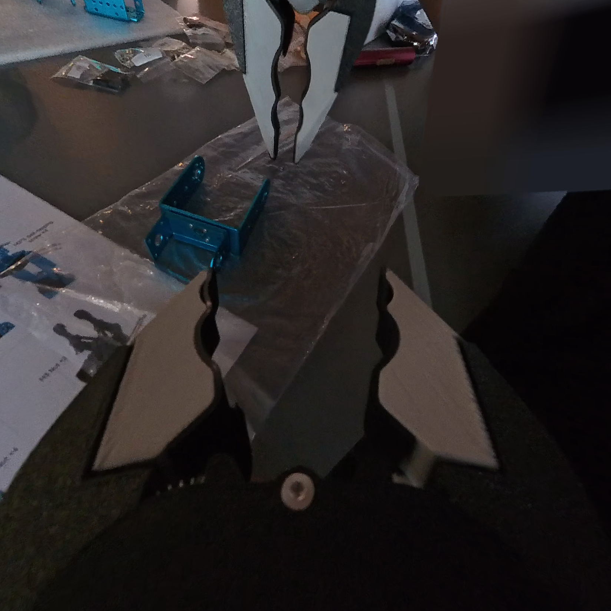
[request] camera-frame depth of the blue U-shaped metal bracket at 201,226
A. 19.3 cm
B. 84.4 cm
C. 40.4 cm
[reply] A
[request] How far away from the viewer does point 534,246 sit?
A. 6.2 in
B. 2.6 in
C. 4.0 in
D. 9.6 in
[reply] D
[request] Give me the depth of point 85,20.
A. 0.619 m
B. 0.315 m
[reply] B
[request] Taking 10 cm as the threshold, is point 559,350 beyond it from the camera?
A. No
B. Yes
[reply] B
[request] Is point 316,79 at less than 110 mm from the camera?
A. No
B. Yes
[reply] A
